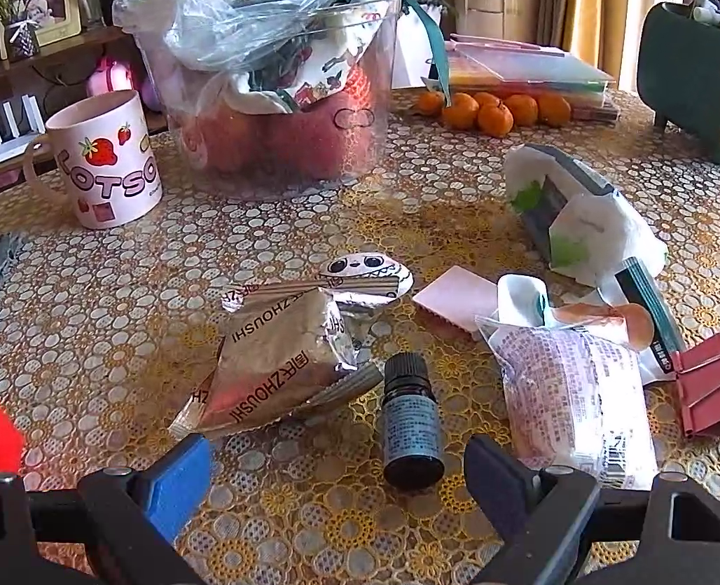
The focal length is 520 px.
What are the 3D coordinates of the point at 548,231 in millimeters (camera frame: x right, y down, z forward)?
(116, -38, 308)

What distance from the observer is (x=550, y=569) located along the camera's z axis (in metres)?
0.063

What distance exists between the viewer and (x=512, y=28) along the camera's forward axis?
1541 millimetres

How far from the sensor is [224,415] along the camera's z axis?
0.720 feet

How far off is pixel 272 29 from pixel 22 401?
30.2cm

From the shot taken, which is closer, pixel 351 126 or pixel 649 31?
pixel 351 126

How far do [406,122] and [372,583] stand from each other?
1.442ft

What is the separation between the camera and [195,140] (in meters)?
0.394

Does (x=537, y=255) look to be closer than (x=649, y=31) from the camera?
Yes

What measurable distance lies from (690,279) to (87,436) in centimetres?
37.7

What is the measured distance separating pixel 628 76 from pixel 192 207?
161.2cm

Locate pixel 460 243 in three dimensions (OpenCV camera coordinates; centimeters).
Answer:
(6.6, -3.3, 34.2)

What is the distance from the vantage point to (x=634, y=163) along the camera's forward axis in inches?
17.30

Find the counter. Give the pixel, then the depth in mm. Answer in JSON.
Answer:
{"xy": [79, 299], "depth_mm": 318}

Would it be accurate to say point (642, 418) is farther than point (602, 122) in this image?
No

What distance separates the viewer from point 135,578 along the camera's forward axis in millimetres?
59

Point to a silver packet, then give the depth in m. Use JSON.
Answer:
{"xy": [275, 369], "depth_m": 0.213}

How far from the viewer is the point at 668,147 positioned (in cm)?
47.3

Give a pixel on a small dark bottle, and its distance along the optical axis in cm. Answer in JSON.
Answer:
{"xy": [410, 422], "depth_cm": 20.4}

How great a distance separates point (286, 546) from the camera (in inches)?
7.42
